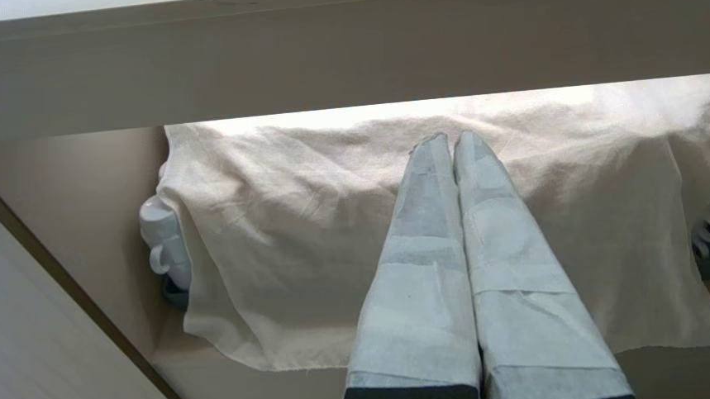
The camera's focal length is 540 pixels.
1. Is the surface at (59, 40) more distant from the camera than 20 centimeters? Return a boolean.
true
2. Is the distance from the camera to the surface at (68, 38) smaller than the distance from the camera to the surface at (199, 321)? Return a boolean.
true
3. Point to a draped cloth.
(289, 230)
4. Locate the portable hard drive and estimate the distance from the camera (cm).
can't see any portable hard drive
